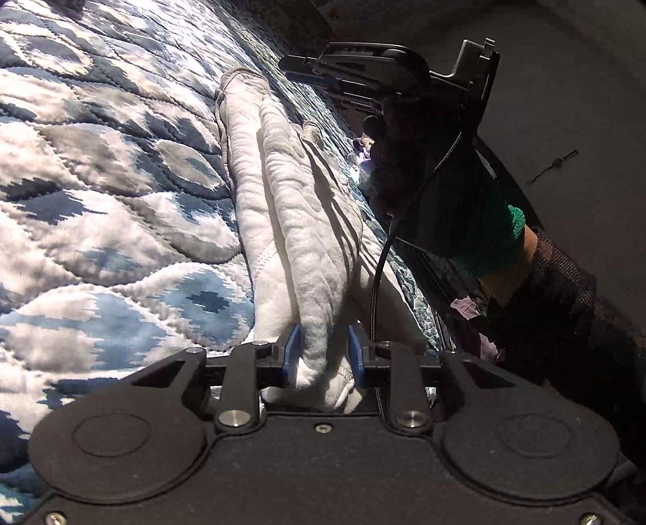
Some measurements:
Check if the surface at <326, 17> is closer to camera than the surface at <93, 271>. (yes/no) No
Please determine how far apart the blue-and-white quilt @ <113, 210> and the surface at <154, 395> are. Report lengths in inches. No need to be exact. It comes to 3 inches.
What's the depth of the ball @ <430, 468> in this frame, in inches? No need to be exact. This image doesn't seem to have a ball in it.
